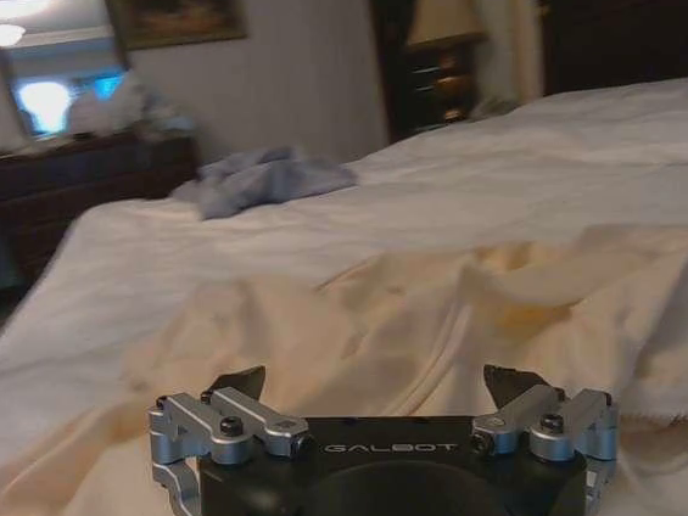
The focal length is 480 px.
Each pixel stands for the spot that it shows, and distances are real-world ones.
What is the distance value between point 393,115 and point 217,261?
133.36 inches

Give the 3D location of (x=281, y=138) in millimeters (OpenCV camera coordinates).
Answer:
(-472, -909, 3652)

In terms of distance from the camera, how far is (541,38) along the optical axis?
2249 mm

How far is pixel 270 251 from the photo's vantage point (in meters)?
0.706

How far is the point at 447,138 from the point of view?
4.949ft

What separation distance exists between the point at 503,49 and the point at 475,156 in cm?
169.3

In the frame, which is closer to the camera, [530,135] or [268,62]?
[530,135]

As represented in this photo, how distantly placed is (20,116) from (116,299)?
306.1cm

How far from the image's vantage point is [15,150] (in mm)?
2721

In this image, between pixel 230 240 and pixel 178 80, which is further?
pixel 178 80

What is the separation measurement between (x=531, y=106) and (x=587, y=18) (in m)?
0.488

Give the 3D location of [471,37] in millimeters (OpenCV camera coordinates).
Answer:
(667, -1155, 2501)

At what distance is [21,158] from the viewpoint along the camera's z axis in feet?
8.627

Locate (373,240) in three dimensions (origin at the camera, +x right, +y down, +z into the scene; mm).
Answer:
(42, -25, 696)

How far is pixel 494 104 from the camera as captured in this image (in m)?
2.440

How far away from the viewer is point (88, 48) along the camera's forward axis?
3.044 m

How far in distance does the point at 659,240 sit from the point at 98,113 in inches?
124.24

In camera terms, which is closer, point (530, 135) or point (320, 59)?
point (530, 135)

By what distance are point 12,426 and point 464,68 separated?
276.2cm

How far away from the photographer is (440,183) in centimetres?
101.3

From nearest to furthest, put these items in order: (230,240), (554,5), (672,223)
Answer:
1. (672,223)
2. (230,240)
3. (554,5)

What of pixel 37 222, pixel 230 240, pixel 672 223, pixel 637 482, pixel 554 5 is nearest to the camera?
pixel 637 482

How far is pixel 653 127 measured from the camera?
891mm
